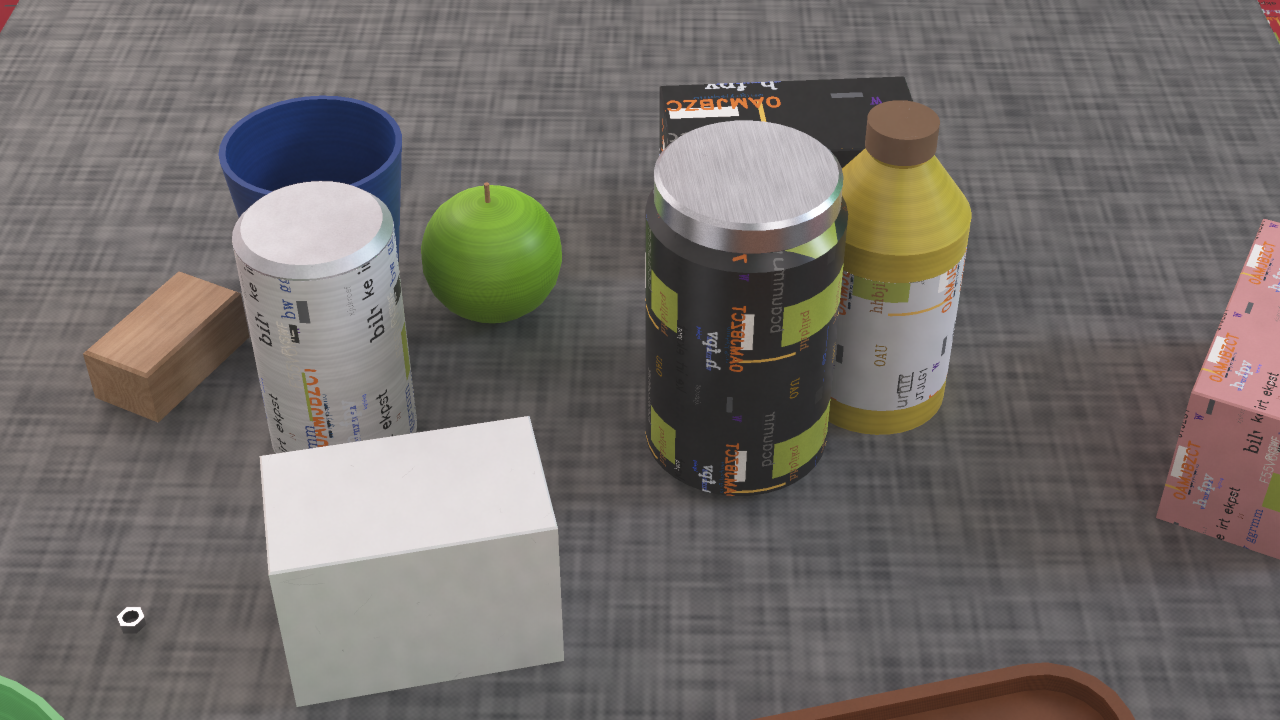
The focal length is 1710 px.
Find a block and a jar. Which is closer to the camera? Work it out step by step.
Block: at (167, 346), depth ≈ 78.7 cm
Jar: at (742, 305), depth ≈ 67.8 cm
Compare the depths: 67.8 < 78.7
Closer: jar
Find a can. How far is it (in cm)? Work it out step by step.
Pixel: (325, 315)
Edge pixels: (248, 324), (402, 301)
Span in the image = √((402 − 248)² + (324 − 301)²) = 156 px
Physical span ≈ 6.4 cm
Distance from the camera = focal length × physical span / span in the image = 1710 × 6.4 / 156 = 70.2 cm
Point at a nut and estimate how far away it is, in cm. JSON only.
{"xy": [131, 615], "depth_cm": 70.3}
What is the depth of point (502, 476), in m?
0.656
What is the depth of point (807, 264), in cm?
67.3
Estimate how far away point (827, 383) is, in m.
0.736
